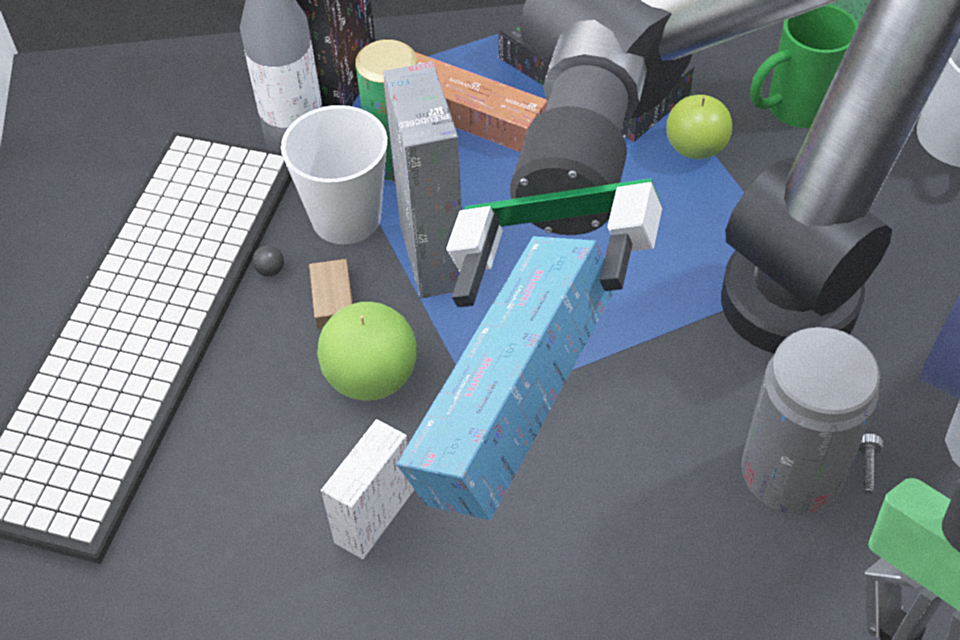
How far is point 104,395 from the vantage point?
1055 mm

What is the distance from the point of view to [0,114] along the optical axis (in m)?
1.265

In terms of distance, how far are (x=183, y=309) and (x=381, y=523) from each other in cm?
27.5

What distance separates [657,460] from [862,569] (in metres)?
0.175

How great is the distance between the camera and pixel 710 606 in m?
0.950

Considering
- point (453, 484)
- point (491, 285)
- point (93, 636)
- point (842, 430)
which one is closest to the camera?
point (453, 484)

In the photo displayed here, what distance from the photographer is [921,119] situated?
1219mm

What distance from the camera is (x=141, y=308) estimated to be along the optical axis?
1.109 metres

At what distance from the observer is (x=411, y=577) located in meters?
0.969

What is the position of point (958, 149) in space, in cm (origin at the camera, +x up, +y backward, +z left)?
(15.8, -118.9, -44.4)

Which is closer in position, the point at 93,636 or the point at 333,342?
the point at 93,636

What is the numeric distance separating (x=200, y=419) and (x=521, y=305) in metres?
0.408

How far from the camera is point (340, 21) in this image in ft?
3.894

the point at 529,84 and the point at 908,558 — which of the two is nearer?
the point at 908,558

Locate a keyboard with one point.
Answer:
[133, 344]

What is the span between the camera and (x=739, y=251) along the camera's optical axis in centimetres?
105.3

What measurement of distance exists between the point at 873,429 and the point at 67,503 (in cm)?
64.2

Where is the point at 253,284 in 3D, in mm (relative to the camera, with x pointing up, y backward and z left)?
(32, -1142, 202)
